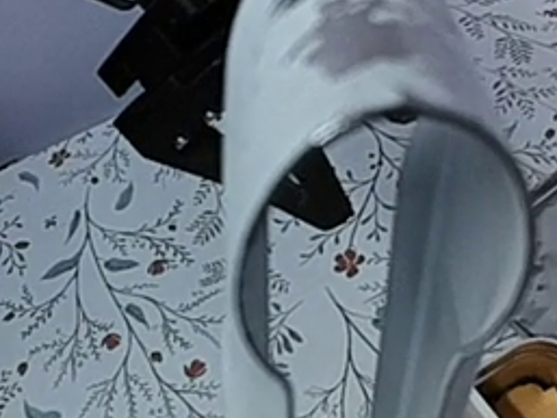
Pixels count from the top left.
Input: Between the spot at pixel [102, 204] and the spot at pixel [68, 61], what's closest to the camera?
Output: The spot at pixel [102, 204], by the look of it.
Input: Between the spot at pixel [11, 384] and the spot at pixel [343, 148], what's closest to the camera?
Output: The spot at pixel [11, 384], by the look of it.
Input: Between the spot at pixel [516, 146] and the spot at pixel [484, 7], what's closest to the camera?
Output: The spot at pixel [516, 146], by the look of it.
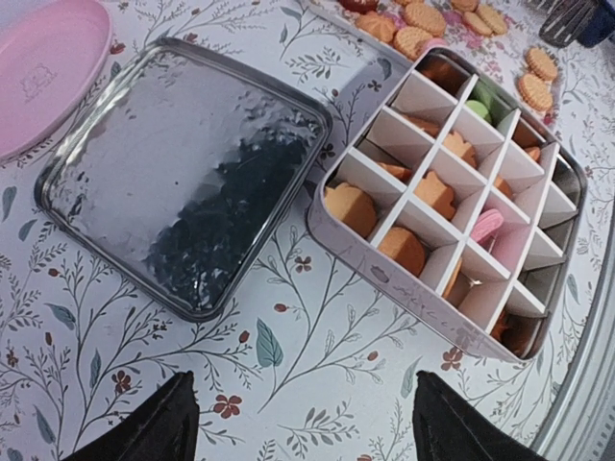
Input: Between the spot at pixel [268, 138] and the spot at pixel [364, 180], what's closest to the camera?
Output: The spot at pixel [364, 180], by the look of it.
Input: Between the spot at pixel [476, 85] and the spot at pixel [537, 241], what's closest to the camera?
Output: The spot at pixel [537, 241], by the look of it.
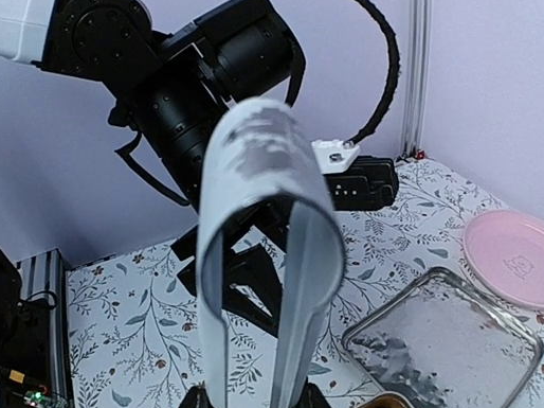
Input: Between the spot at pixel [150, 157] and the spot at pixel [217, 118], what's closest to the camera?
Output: The spot at pixel [217, 118], by the look of it.
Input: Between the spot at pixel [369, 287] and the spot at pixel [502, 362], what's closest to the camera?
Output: The spot at pixel [502, 362], by the look of it.
